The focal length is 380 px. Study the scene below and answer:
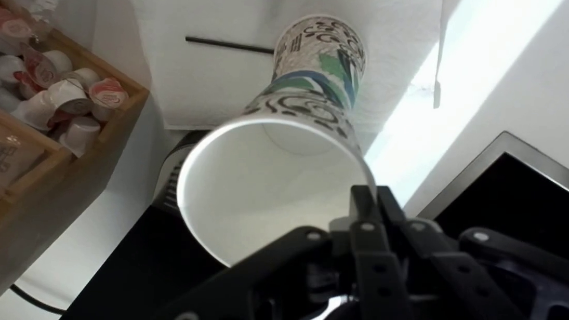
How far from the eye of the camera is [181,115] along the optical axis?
42.8 cm

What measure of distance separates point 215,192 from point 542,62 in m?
0.307

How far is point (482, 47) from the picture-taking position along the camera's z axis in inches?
12.97

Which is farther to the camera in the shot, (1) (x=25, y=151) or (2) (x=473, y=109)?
(2) (x=473, y=109)

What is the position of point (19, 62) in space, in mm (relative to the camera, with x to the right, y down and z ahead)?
(-259, -95, 389)

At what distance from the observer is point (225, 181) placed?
20.1 centimetres

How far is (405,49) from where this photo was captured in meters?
0.343

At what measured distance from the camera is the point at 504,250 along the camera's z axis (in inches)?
4.29

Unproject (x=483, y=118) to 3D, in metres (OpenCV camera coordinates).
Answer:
(0.191, -0.040, 0.360)

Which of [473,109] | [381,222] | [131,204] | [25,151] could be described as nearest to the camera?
[381,222]

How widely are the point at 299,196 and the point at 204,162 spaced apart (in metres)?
0.064

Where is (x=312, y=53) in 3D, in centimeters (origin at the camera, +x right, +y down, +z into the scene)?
(2.1, -7.7, 27.9)

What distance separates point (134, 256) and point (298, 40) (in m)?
0.261

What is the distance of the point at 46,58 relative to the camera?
1.259 feet

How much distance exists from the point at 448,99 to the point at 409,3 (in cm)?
9.7

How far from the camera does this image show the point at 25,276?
26.02 inches

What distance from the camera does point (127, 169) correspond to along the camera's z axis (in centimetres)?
48.6

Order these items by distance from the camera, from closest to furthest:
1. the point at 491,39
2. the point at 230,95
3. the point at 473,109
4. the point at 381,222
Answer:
the point at 381,222, the point at 491,39, the point at 473,109, the point at 230,95

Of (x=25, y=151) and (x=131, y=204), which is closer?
(x=25, y=151)

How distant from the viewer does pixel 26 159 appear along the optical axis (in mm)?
290

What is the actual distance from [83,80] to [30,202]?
14.8cm

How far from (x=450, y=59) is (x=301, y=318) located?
30.0 cm

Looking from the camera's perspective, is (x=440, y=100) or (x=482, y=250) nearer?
(x=482, y=250)
